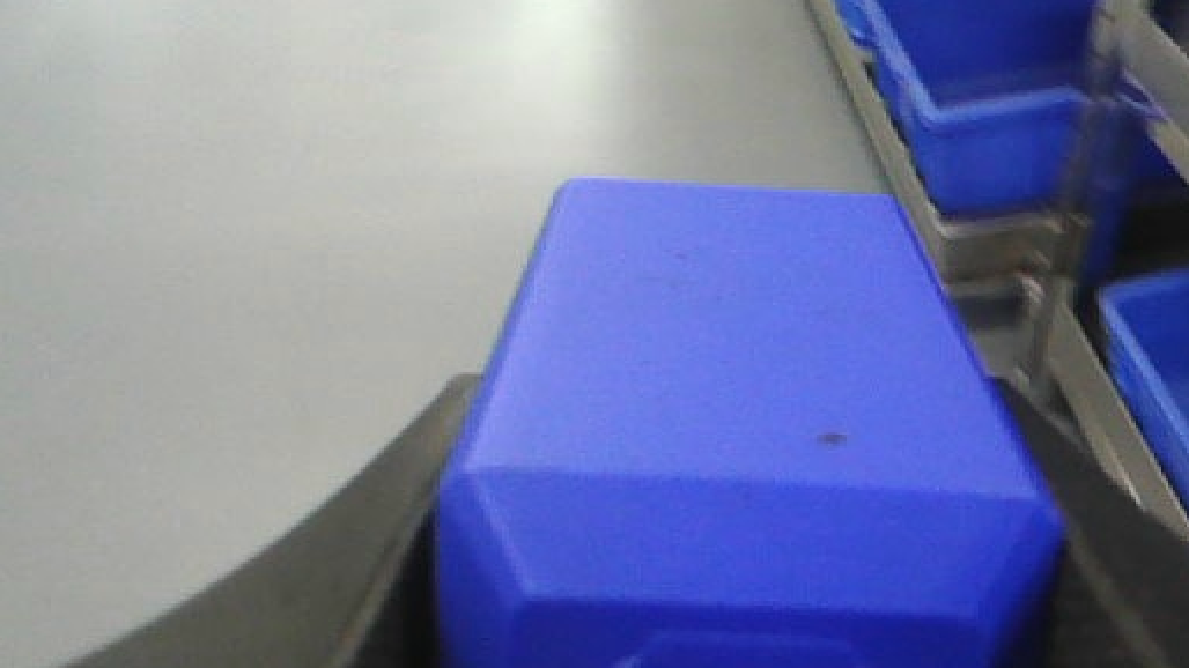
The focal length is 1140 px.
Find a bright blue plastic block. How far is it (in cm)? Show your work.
Pixel: (743, 502)
Endpoints: (447, 473), (1035, 473)
Size in pixels = 1035 - 447 = 588 px
Physical size ≈ 4.6 cm
Depth = focal length × physical size / size in pixels = 1140 × 4.6 / 588 = 8.9 cm
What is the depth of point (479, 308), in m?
1.62
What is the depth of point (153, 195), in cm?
182.4
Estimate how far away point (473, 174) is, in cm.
189.7
